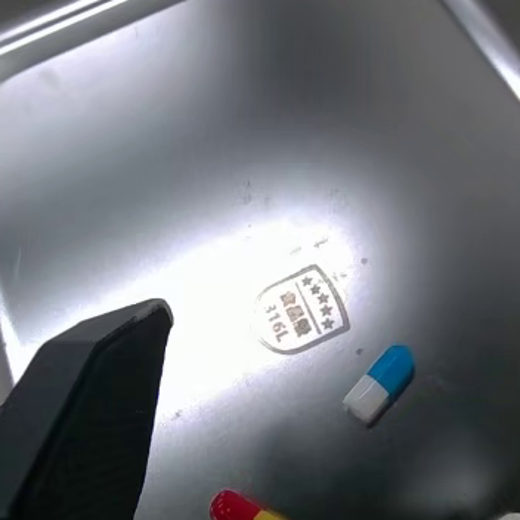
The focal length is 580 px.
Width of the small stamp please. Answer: 2.3 cm
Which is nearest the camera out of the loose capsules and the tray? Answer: the loose capsules
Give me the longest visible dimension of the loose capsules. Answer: 2.0 cm
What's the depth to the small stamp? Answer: 14.8 cm
